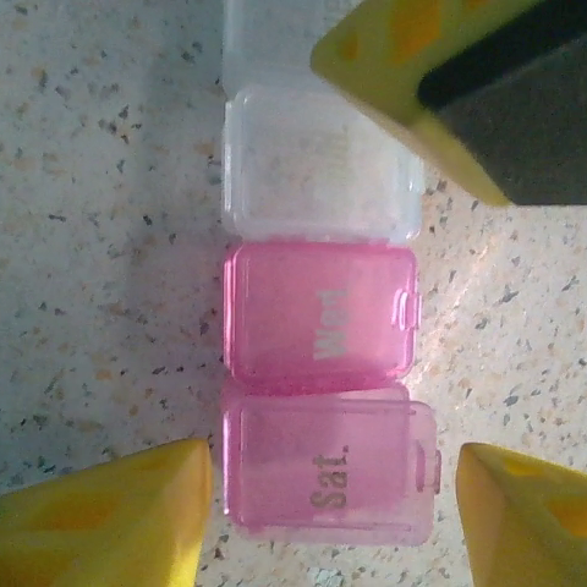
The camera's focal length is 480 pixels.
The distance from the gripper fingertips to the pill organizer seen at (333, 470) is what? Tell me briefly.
Right now, the pill organizer seen at (333, 470) is 1mm from the gripper tips.
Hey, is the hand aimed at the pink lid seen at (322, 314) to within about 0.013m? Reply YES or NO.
NO
